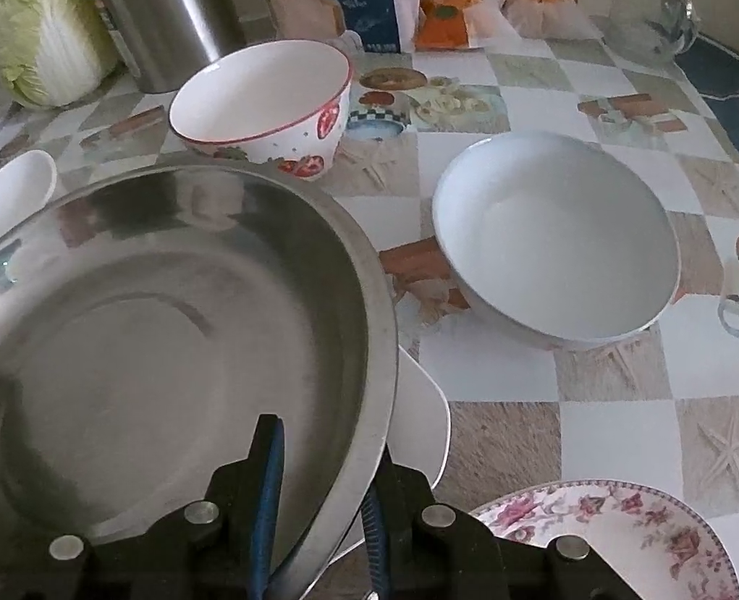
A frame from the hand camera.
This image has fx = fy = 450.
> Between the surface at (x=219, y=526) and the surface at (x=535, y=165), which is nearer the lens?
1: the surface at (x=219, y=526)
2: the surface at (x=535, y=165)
1
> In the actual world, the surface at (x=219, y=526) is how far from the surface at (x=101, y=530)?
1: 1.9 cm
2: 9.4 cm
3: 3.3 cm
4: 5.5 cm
2
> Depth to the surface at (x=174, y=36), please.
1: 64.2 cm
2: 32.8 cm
2
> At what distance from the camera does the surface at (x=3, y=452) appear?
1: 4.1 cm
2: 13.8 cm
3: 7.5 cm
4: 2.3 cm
2
